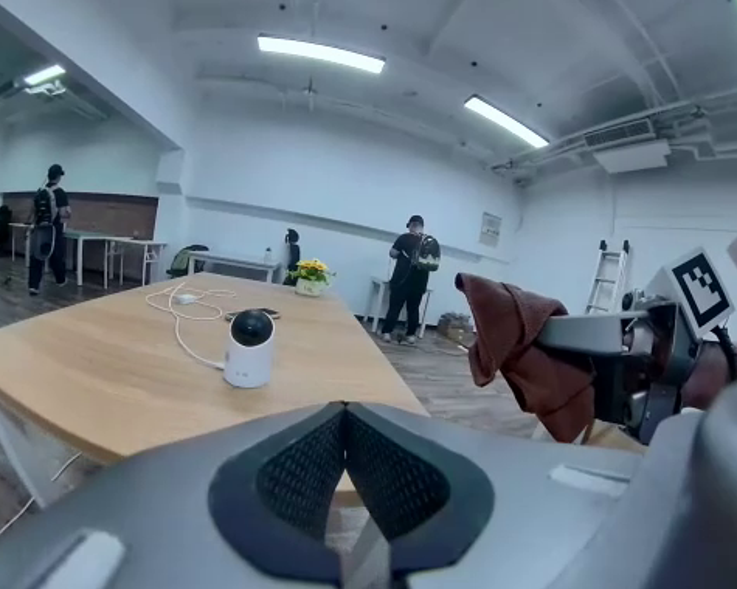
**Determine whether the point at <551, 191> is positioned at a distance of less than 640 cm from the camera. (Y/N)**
Y

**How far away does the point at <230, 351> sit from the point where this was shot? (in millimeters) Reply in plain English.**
Measured from the camera, the point at <230, 351> is 307 mm away.

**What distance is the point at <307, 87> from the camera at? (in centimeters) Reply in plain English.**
Seen from the camera, the point at <307, 87> lies at a depth of 224.8 cm.

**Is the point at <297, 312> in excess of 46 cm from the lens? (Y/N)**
Y

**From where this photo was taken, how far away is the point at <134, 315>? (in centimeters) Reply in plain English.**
From the lens, the point at <134, 315> is about 40.0 cm away.

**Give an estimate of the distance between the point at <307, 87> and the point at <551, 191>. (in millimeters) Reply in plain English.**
The distance of the point at <307, 87> from the point at <551, 191> is about 4129 mm.

